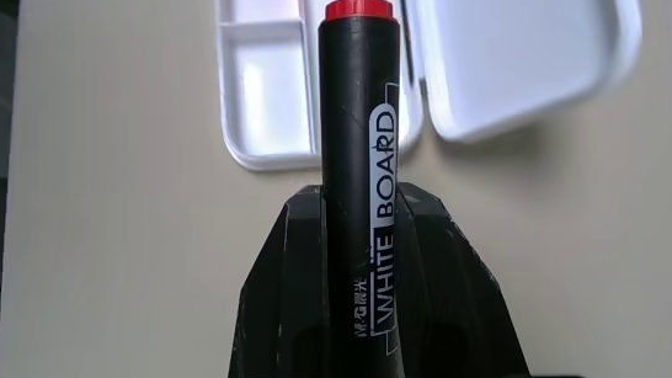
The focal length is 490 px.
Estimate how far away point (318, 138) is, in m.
0.21
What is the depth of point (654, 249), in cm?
20.5
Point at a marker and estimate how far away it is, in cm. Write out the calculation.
Pixel: (358, 237)
Edges: (326, 207), (394, 207)
Size in pixels = 394 - 326 = 68 px
Real size ≈ 1.5 cm
Depth = focal length * real size / size in pixels = 490 * 1.5 / 68 = 10.8 cm
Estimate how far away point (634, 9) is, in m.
0.12
